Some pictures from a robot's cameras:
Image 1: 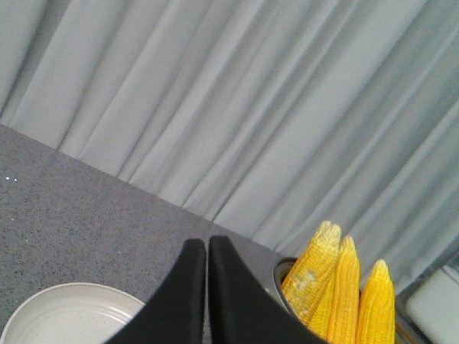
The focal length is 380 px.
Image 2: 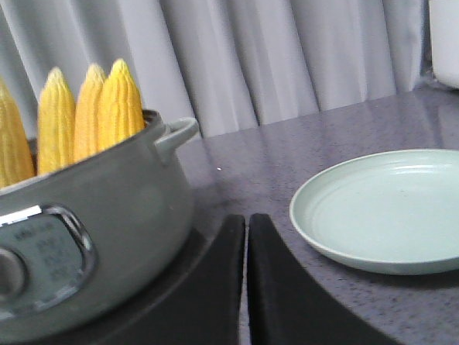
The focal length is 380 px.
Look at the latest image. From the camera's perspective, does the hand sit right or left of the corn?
Right.
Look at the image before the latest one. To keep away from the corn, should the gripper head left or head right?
Left.
